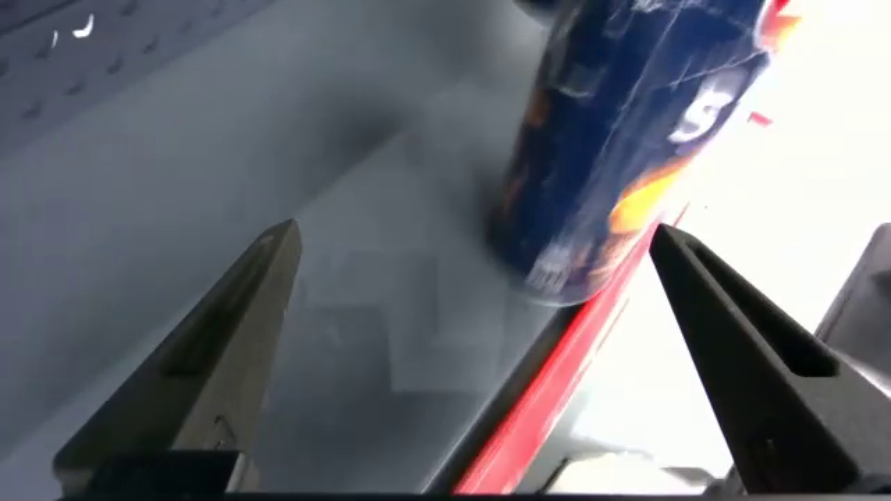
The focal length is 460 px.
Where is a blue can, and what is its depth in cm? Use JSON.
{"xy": [655, 63], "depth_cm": 11.5}
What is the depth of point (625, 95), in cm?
12.3
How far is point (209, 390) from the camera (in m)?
0.08
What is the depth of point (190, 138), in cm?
26.6
